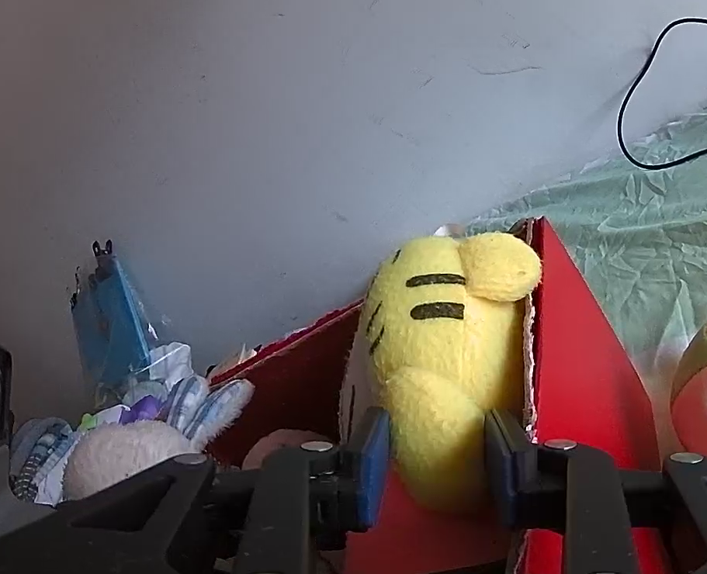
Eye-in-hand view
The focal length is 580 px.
- the spot at 508,497 camera range (metres): 0.100
- the spot at 425,242 distance from viewpoint (metres): 0.211
- the spot at 372,270 depth estimate (metres): 0.755
